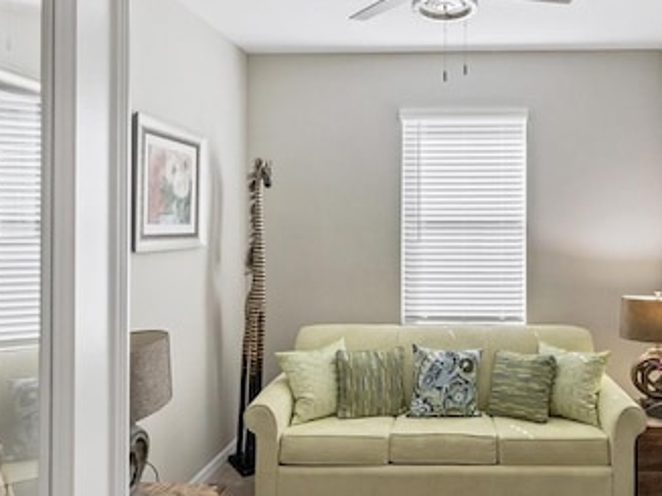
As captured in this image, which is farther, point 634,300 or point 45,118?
point 634,300

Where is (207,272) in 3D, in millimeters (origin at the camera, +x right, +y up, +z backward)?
(-705, -137, -4082)

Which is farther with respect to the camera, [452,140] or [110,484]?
[452,140]

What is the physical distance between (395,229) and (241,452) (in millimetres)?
1706

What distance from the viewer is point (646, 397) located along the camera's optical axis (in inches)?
143

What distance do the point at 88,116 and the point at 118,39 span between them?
152 mm

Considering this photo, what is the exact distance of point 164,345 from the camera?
2.55m

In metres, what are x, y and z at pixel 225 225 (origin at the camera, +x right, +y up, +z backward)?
(-0.65, 0.15, -4.37)

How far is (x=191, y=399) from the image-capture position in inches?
152

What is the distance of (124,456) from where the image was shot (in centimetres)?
103

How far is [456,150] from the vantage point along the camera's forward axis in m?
4.39

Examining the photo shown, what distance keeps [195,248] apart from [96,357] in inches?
117

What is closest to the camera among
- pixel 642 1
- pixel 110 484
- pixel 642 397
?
pixel 110 484

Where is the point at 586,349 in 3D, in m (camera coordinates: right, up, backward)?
(1.57, -0.63, -3.86)

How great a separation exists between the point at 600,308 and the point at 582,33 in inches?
70.9

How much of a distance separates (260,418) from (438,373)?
101 centimetres

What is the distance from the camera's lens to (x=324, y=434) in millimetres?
3516

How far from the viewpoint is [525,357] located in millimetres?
3747

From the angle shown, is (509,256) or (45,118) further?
(509,256)

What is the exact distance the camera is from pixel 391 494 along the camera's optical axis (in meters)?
3.41

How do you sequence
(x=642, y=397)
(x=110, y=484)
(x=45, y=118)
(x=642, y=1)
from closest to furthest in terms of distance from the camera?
(x=45, y=118), (x=110, y=484), (x=642, y=1), (x=642, y=397)

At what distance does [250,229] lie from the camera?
4665mm

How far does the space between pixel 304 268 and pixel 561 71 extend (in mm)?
2217
